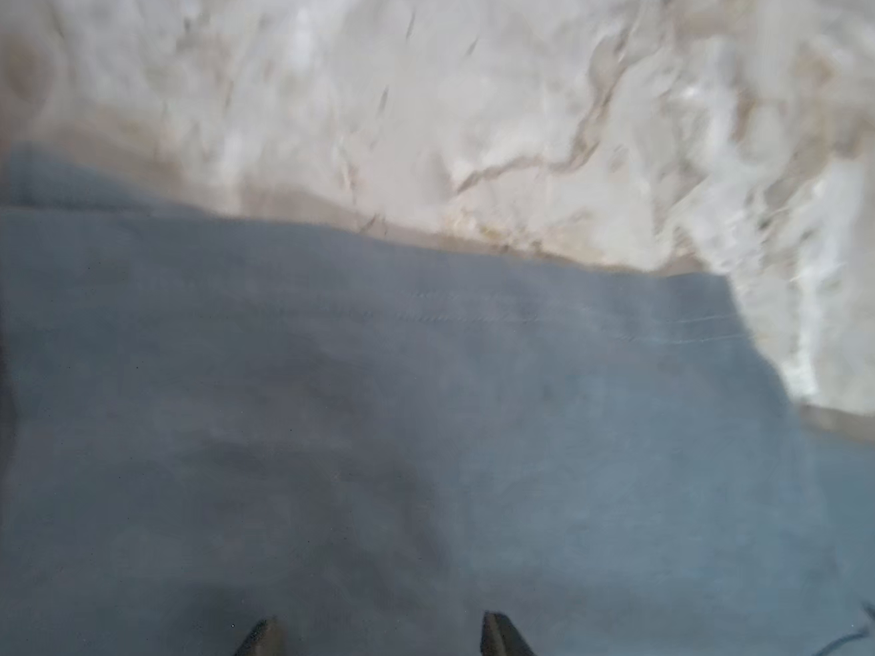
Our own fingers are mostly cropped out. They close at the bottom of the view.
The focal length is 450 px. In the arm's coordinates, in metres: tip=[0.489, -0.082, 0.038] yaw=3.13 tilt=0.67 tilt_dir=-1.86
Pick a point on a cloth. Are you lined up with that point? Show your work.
Cloth: at (370, 440)
Going straight down, the gripper lands at: (369, 624)
Error right in the image ≈ 0.000 m
Error up in the image ≈ 0.042 m
Image right, in the arm's axes = (cos(yaw), sin(yaw)) = (cos(3.13), sin(3.13)) = (-1.000, 0.012)
Image up, in the arm's axes = (-sin(yaw), cos(yaw)) = (-0.012, -1.000)
Move = error right × image right + error up × image up = 0.000 × (-1.000, 0.012) + 0.042 × (-0.012, -1.000) = (-0.001, -0.042) m
New position = tip + move = (0.489, -0.082) + (-0.001, -0.042) = (0.488, -0.124) m
Distance to move = √((-0.001)² + (-0.042)²) = 0.042 m
Lined up (within 0.02 m)? 0.042 ≥ 0.02, so no
